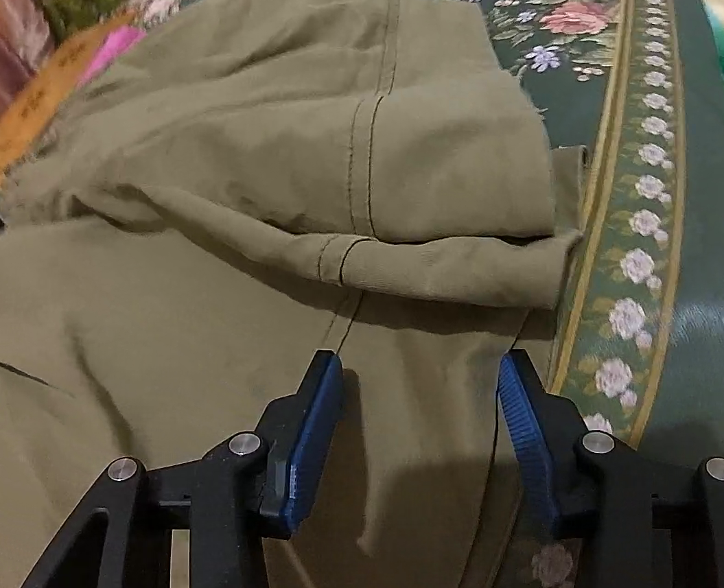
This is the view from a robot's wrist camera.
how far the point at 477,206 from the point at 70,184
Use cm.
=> It's about 19.2 cm.
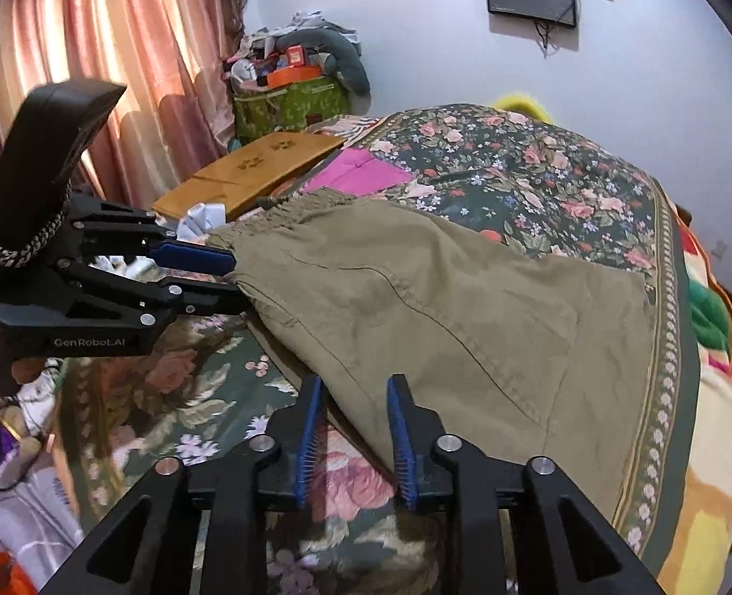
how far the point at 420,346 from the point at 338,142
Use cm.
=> It's about 83.2 cm.
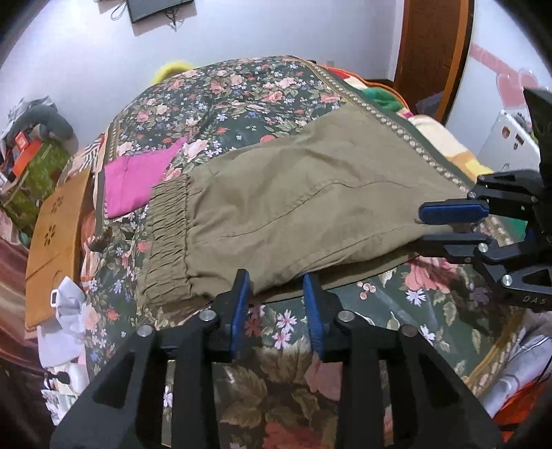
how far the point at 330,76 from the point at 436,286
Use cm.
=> It's about 61.6 cm.
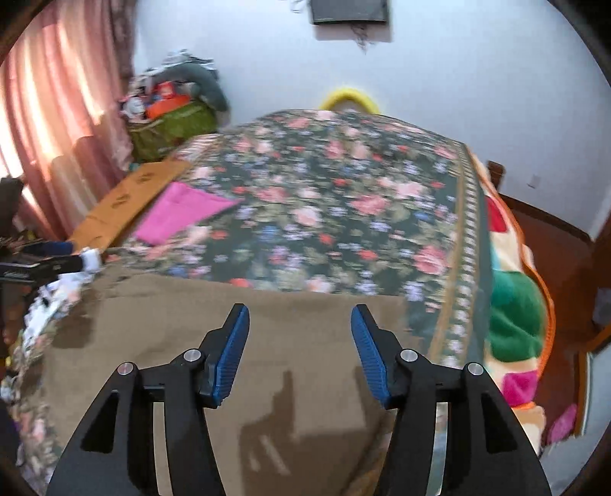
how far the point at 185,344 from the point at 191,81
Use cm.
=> It's about 167.0 cm.
